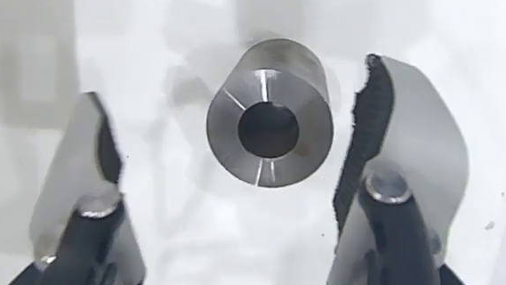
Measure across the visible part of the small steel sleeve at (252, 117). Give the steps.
Actual span ≈ 3.7 cm
Endpoints: (206, 125), (328, 104)
Span in the image = √((328 − 206)² + (125 − 104)²) = 124 px
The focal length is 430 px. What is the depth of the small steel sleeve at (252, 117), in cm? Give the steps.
Distance from the camera = focal length × actual span / span in the image = 430 × 3.7 / 124 = 12.8 cm
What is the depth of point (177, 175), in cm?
19.0
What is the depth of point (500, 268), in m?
0.790
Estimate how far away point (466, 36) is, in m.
0.153
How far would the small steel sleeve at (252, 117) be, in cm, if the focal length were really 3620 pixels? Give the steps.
Distance from the camera = focal length × actual span / span in the image = 3620 × 3.7 / 124 = 108.0 cm
